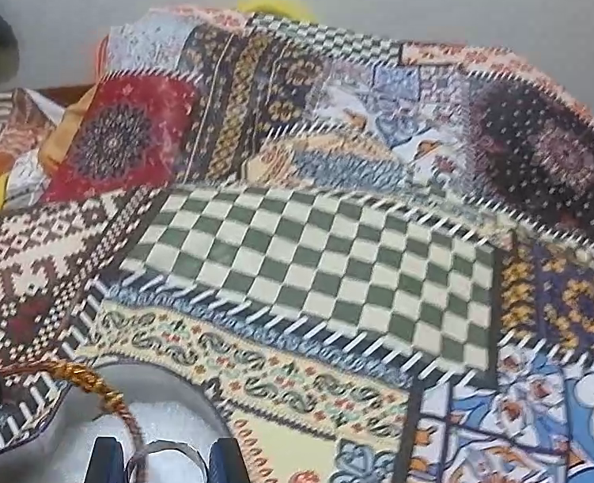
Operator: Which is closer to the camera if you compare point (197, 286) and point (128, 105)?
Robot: Point (197, 286).
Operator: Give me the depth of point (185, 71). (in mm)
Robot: 592 mm.
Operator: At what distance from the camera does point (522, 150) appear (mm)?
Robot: 577 mm.
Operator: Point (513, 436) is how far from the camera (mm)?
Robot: 200 mm.
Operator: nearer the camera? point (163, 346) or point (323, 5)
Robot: Point (163, 346).
